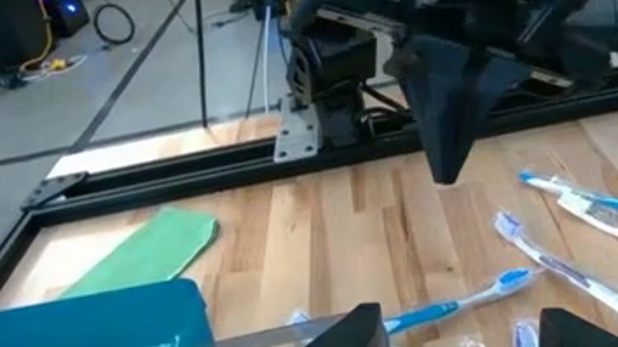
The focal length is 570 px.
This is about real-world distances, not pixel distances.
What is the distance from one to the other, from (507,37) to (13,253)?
1.835 feet

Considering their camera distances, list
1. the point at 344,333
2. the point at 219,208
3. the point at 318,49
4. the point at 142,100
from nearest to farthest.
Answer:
the point at 344,333
the point at 318,49
the point at 219,208
the point at 142,100

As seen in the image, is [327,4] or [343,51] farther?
[343,51]

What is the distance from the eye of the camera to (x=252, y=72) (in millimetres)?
3497

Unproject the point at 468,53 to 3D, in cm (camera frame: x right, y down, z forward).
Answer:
(8.9, -6.7, 31.1)

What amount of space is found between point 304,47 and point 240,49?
3.396 metres

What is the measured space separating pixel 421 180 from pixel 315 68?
0.156 metres

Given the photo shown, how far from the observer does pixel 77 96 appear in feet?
12.401

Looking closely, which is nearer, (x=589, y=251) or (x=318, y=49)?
(x=589, y=251)

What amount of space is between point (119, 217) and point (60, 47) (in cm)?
437.5

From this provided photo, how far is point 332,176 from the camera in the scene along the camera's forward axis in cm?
63.6

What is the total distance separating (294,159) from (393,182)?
0.394 feet

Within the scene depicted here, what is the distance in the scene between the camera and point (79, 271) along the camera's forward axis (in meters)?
0.600

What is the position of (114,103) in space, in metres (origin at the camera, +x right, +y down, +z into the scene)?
(-1.088, -0.387, 3.537)

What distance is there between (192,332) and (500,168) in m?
0.335

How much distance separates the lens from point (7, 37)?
4.120 m

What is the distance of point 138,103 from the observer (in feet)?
11.345

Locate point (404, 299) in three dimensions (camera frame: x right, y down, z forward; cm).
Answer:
(7.7, 10.2, 44.6)

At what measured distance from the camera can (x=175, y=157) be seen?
2.402 ft

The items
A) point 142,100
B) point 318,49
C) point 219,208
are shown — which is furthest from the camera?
point 142,100

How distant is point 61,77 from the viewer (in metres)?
4.141

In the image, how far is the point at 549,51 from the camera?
0.318 metres

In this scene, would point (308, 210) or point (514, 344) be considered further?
point (308, 210)
